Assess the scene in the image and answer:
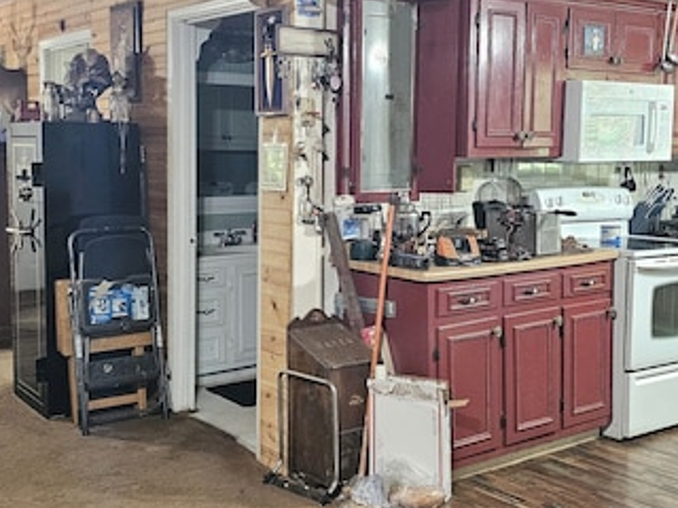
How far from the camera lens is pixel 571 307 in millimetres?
4348

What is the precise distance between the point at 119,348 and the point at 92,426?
0.42m

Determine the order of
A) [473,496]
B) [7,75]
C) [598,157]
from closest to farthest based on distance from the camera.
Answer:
[473,496] → [598,157] → [7,75]

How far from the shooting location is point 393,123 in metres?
4.23

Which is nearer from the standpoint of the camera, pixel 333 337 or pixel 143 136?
pixel 333 337

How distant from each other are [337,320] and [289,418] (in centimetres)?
47

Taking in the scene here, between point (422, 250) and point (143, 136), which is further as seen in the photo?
point (143, 136)

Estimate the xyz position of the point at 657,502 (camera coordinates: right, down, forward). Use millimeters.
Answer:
(1315, 1024, 3785)

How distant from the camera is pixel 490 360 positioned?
4.06m

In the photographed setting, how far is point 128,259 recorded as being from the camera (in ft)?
16.3

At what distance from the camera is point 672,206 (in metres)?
5.70

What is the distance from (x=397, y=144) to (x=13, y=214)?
7.78ft

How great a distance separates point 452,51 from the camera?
13.6ft

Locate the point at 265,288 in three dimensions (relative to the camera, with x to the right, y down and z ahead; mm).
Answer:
(-337, 159, 4249)

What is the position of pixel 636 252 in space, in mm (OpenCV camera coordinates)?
(1469, -7, 4482)

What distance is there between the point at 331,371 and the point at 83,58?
2.69m

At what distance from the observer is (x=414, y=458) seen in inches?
147

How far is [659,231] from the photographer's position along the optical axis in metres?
5.31

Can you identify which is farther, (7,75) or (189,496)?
(7,75)

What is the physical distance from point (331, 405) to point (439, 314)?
59cm

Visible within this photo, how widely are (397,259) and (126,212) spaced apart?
73.5 inches

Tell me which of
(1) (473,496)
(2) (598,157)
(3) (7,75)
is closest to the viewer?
(1) (473,496)

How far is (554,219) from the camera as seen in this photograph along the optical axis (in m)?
4.34
